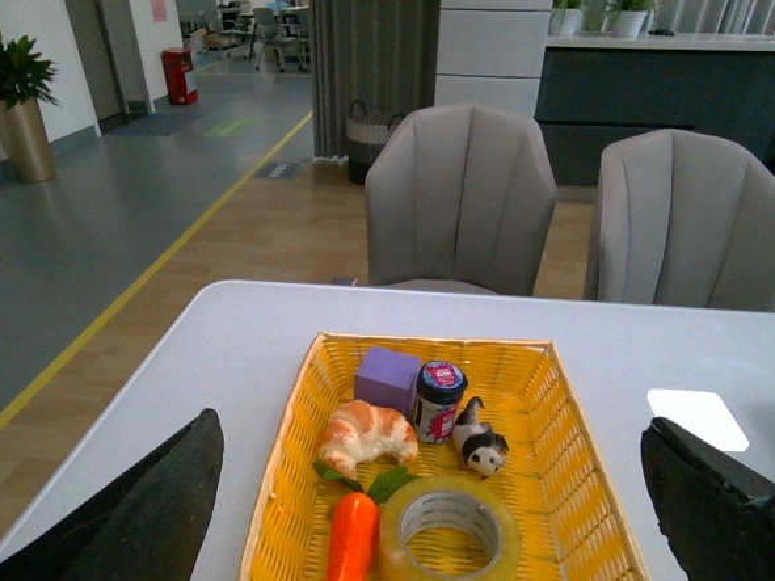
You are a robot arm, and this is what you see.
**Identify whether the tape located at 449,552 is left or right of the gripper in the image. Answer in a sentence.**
To bring the tool in line with the tape located at 449,552, nudge it right.

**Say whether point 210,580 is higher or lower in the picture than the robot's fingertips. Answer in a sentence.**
In the picture, point 210,580 appears lower than the robot's fingertips.

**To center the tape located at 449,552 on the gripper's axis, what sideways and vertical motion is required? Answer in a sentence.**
The sideways and vertical offset from the gripper's axis to the tape located at 449,552 is 51 millimetres right and 324 millimetres down.

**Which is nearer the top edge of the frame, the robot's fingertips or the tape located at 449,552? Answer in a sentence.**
The robot's fingertips are nearer the top of the frame than the tape located at 449,552.

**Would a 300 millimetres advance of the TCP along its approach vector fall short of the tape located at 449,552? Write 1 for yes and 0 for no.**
0

